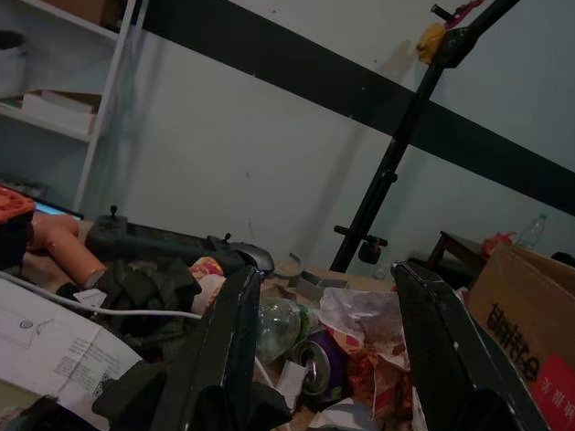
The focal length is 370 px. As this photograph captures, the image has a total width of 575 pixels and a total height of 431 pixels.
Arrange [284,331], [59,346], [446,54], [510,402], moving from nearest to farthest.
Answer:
1. [510,402]
2. [59,346]
3. [284,331]
4. [446,54]

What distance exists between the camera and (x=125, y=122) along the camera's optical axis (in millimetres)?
1204

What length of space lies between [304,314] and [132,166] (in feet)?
3.598

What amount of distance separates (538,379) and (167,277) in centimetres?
36.7

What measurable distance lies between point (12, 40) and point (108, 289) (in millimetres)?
1144

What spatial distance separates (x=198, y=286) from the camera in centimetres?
32.0

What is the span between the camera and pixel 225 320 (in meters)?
0.078

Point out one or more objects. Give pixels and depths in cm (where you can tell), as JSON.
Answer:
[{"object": "clear bottle", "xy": [278, 324]}, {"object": "crumpled red-and-white wrapper", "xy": [367, 340], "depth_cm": 31.1}, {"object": "purple can", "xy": [318, 358], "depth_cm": 30.9}]

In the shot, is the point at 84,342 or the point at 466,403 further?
the point at 84,342

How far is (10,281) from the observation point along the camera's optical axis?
23.4 centimetres

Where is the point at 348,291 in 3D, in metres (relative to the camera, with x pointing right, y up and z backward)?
(0.057, -0.072, -0.343)

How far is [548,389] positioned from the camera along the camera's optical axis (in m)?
0.339

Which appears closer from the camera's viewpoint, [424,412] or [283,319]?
[424,412]

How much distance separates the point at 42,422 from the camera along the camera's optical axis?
0.647ft

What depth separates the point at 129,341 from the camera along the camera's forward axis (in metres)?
0.233

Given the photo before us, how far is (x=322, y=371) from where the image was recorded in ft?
0.991

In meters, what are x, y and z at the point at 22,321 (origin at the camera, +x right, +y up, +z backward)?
(-0.155, -0.062, -0.214)

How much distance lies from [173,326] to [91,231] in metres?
0.199
